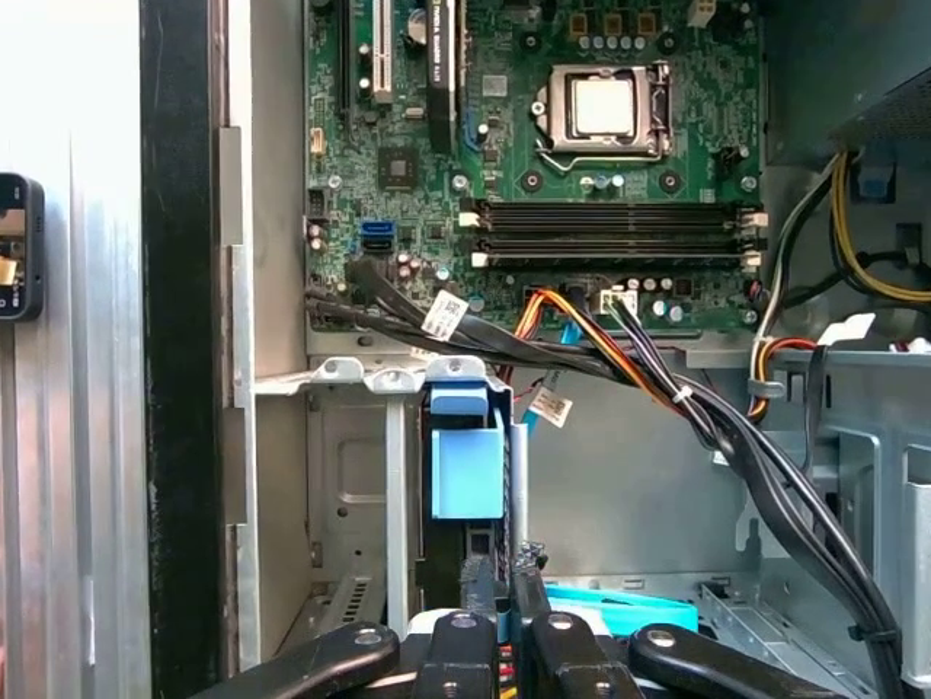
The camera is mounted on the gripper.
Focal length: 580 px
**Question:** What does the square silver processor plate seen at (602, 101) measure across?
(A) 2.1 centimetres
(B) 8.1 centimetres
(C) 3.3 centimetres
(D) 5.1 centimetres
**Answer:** C

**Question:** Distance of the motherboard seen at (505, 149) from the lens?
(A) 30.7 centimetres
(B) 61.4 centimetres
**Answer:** A

